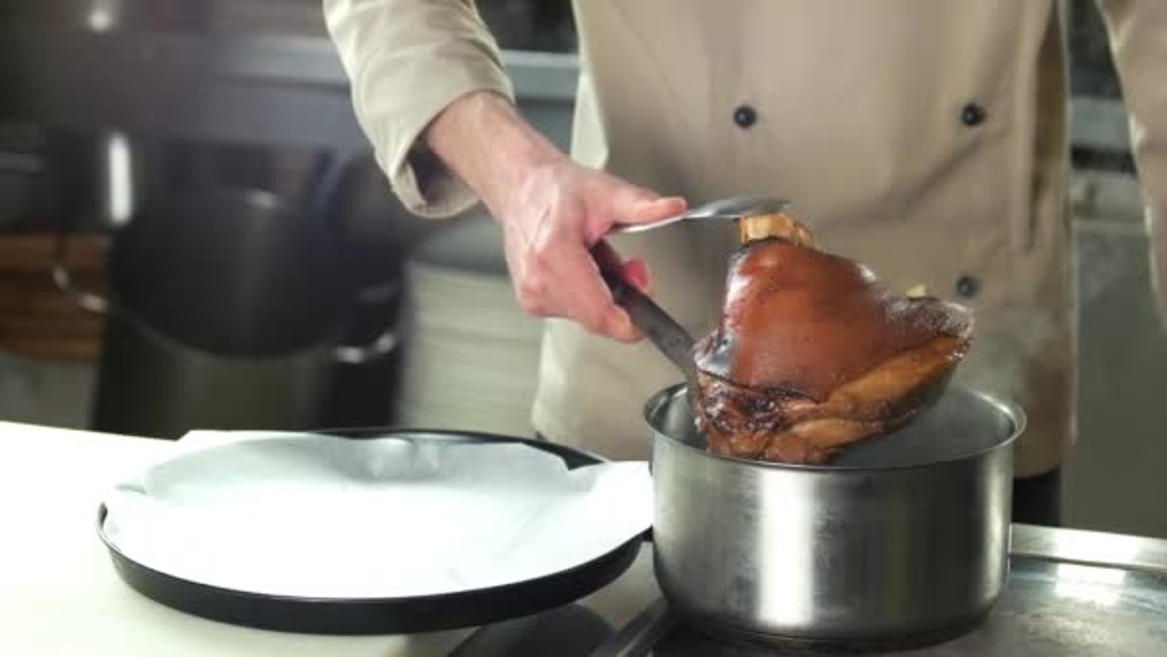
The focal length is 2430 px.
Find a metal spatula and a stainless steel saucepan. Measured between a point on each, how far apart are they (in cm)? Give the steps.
Metal spatula: pixel (716, 212), depth: about 137.3 cm
Stainless steel saucepan: pixel (832, 519), depth: about 125.7 cm
Difference in the image plane: about 17.3 cm
Depth difference = 137.3 - 125.7 = 11.6 cm
Distance = sqrt(difference in the image plane^2 + depth difference^2) = sqrt(17.3^2 + 11.6^2) = 20.8 cm
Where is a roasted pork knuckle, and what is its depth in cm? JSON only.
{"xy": [816, 350], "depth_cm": 129.0}
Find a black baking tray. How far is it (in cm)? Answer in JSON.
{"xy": [382, 606], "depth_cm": 130.5}
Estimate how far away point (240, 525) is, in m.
1.437
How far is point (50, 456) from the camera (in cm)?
165.1
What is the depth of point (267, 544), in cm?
140.5
